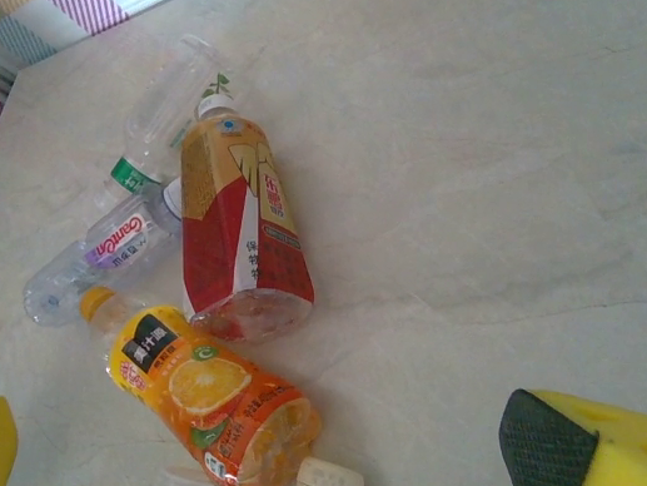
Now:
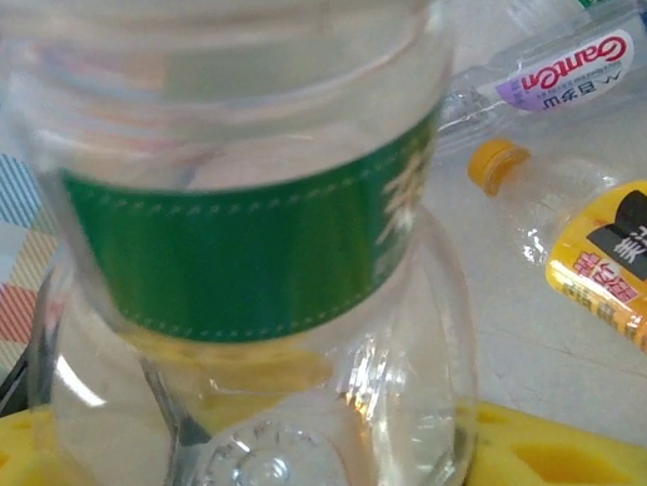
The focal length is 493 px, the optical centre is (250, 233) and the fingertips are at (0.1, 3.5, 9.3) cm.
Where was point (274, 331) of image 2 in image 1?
out of view
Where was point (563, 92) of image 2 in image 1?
[121, 253]
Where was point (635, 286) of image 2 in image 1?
[144, 378]
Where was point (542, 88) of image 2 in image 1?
[108, 253]
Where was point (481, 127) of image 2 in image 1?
[81, 283]
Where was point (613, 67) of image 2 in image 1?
[140, 235]
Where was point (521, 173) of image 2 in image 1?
[103, 311]
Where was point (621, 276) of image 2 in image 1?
[138, 373]
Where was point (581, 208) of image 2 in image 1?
[121, 330]
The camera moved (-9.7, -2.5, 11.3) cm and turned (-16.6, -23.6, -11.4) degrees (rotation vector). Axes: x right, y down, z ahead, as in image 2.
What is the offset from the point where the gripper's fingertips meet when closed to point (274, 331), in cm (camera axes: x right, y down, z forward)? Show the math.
Same point in image 1: out of view, so can't triangulate
Depth ≈ 6.7 cm
Right of the camera = (x - centre x) × depth / focal length = (274 - 250) × 6.7 / 493 = 0.3 cm
Down from the camera = (y - centre y) × depth / focal length = (331 - 233) × 6.7 / 493 = 1.3 cm
From the fingertips = (right, down, depth) - fingertips = (0.3, 1.3, 6.7) - (0.1, 3.5, 9.3) = (0.2, -2.2, -2.6) cm
Between the fingers? no
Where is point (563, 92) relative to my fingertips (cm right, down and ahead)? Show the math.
Same point in image 1: (121, 253)
Lens distortion: small
Without the rotation = (121, 253) rotated by (16.6, 23.6, 11.4) degrees = (340, 102)
Parallax in x = 340 - 563 = -223 px
Pixels from centre = 340 - 250 = 90 px
Depth = (focal length × move right - pixels from centre × move ahead) / parallax = (493 × (-9.7) - 90 × 11.3) / (-223) = (-4782.1 - 1017) / (-223) = -5799.1 / (-223) = 26.0 cm
Right of the camera ≈ 16.7 cm
Down from the camera ≈ -7.5 cm
From the fingertips = (right, down, depth) - fingertips = (16.7, -7.5, 26.0) - (0.1, 3.5, 9.3) = (16.6, -11.0, 16.7) cm
Between the fingers? no
